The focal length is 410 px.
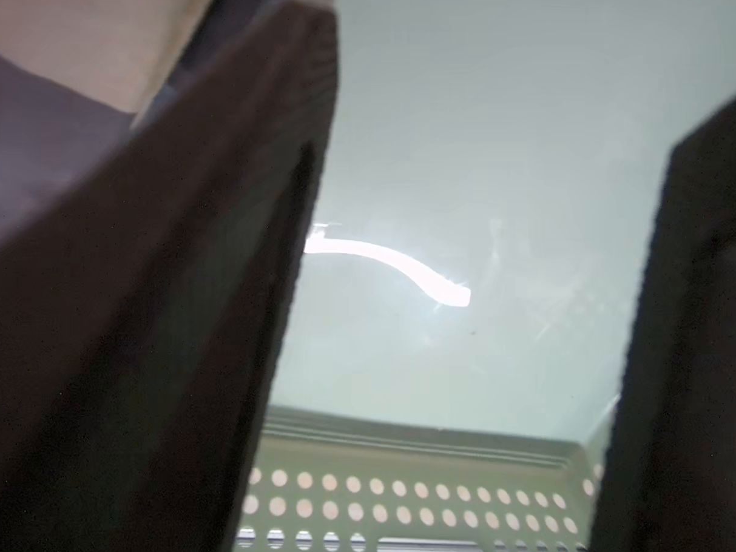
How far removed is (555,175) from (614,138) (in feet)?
0.089

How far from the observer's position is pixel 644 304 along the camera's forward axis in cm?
7.9

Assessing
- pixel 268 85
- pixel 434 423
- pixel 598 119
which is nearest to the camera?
pixel 268 85

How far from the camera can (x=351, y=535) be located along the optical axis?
21.0 cm

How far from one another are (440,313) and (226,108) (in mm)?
168

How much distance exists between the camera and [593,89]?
6.69 inches

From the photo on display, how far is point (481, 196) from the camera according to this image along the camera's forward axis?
19.0 centimetres

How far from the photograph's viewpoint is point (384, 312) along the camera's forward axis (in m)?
0.208

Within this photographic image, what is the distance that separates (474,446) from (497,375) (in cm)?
4.4

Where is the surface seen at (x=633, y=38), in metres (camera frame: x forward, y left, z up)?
(0.162, -0.104, 0.088)

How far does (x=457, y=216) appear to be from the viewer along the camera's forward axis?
19.3cm

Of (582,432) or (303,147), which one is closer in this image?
(303,147)

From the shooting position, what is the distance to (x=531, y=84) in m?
0.166

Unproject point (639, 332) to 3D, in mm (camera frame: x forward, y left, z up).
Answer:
(78, -50, -10)

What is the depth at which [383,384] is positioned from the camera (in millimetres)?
229

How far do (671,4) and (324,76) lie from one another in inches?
6.18

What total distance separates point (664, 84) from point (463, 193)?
0.090m

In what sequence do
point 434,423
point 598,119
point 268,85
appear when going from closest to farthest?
point 268,85 < point 598,119 < point 434,423

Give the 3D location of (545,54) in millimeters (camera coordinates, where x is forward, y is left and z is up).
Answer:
(161, -70, 82)

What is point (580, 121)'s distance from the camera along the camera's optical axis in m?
0.176

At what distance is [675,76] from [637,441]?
0.165 meters

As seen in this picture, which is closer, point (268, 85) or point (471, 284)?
point (268, 85)
